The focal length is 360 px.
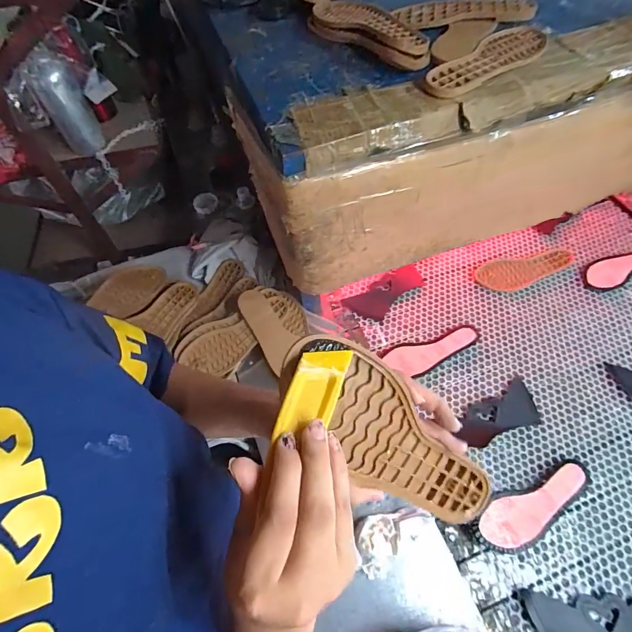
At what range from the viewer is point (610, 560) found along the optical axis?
57.4 centimetres

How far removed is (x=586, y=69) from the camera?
0.539m

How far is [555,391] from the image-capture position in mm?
724

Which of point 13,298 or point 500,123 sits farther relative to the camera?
point 500,123

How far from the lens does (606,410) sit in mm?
697

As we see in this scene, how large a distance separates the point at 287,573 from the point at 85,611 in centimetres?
10.0

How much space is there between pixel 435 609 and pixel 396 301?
1.848ft

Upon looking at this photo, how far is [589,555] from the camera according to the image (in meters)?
0.577

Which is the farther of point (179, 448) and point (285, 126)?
point (285, 126)

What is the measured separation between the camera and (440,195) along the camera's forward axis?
1.992ft

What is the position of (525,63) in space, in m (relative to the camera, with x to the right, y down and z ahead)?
(0.315, -0.379, 0.545)

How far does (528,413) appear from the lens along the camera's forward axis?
703 millimetres

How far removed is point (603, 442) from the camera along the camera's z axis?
26.23 inches

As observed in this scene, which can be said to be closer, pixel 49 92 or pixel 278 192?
pixel 278 192

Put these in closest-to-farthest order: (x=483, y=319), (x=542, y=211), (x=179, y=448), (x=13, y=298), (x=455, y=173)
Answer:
(x=13, y=298) → (x=179, y=448) → (x=455, y=173) → (x=542, y=211) → (x=483, y=319)

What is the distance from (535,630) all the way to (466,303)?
1.907ft

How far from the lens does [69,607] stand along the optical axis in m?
0.173

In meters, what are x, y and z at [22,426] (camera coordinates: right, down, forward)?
(-0.154, 0.058, 0.190)

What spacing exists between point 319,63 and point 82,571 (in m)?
0.697

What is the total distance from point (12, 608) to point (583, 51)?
86.6 cm

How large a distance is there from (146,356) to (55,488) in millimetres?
177

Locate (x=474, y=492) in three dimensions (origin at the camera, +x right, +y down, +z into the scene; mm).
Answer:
(148, 165, 340)

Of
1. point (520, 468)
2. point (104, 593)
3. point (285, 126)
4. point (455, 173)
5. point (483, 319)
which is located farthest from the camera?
point (483, 319)
